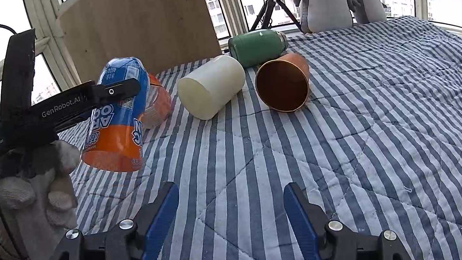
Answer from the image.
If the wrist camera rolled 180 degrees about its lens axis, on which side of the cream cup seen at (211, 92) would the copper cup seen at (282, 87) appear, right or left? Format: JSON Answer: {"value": "left"}
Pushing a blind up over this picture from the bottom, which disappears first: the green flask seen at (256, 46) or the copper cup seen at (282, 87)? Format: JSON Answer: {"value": "the copper cup"}
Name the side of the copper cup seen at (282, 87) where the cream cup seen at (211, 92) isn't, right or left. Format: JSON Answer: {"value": "right"}
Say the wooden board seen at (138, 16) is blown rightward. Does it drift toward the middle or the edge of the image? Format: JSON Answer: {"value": "the middle"}
